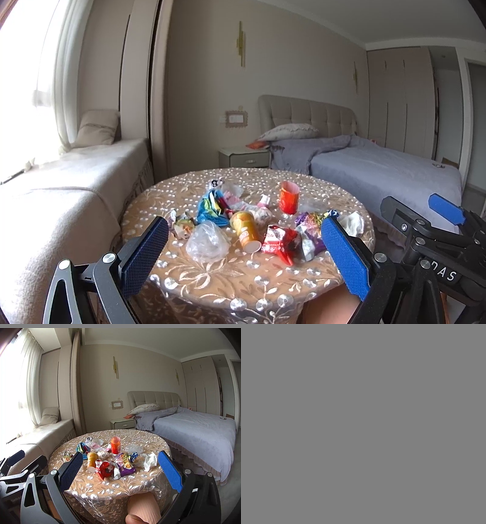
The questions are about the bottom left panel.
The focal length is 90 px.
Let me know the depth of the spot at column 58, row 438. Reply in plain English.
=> Relative to the camera, the spot at column 58, row 438 sits at a depth of 27.4 inches.
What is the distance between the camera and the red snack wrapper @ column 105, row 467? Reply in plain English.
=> From the look of it, the red snack wrapper @ column 105, row 467 is 11.9 inches from the camera.
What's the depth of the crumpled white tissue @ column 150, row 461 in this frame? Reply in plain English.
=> The distance between the camera and the crumpled white tissue @ column 150, row 461 comes out to 12.8 inches.
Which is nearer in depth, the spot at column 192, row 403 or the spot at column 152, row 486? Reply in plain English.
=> Of the spot at column 192, row 403 and the spot at column 152, row 486, nearest the camera position is the spot at column 152, row 486.
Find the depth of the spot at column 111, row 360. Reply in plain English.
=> Relative to the camera, the spot at column 111, row 360 sits at a depth of 72.0 inches.
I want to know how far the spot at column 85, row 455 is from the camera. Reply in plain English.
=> The distance from the camera to the spot at column 85, row 455 is 16.5 inches.
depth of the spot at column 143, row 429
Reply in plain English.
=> In camera coordinates, the spot at column 143, row 429 has a depth of 63.9 inches.
